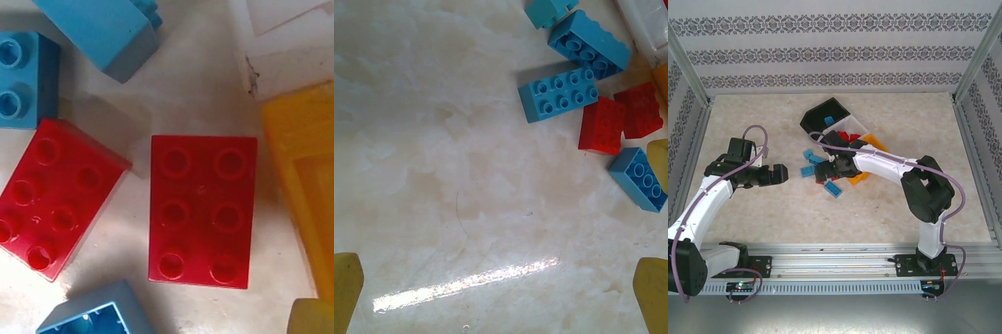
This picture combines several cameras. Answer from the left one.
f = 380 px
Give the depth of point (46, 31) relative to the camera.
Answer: ~5.3 in
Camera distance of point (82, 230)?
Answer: ~4.8 in
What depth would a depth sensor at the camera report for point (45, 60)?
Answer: ~4.8 in
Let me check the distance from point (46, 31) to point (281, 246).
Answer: ~4.5 in
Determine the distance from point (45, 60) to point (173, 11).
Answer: ~1.8 in
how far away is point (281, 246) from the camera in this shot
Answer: ~5.4 in
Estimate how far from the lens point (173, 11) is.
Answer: ~5.2 in
